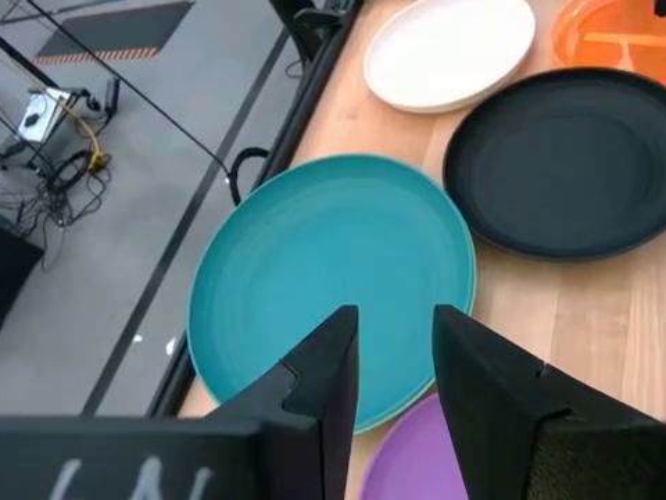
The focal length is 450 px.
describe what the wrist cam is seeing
A light wood tabletop holds several plates in different colors: teal, black, white, purple, plus an orange item at the top right. Black gripper fingers come in from the bottom, over the teal and purple plates. Past the table edge on the left is a grey floor with a dark stripe and some tangled cables.
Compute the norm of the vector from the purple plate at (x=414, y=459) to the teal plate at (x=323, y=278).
Around 168 millimetres.
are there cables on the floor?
Yes, at the left.
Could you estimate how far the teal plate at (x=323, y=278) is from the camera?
Around 405 millimetres.
